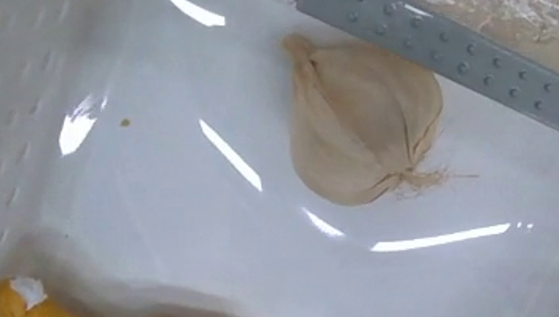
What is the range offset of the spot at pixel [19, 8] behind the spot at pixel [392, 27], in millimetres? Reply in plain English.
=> Approximately 44mm.
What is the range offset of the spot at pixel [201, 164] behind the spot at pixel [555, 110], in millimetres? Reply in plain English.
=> Approximately 99mm.
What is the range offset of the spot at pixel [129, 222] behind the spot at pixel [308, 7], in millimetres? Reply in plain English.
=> Approximately 109mm.
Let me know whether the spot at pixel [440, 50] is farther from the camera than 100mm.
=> Yes
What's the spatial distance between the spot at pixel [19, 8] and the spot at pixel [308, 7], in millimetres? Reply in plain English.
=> I get 79mm.
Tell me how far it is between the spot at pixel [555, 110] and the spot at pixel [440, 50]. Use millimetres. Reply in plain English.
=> ~29mm
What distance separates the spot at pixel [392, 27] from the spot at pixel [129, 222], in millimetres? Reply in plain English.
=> 141mm or so.
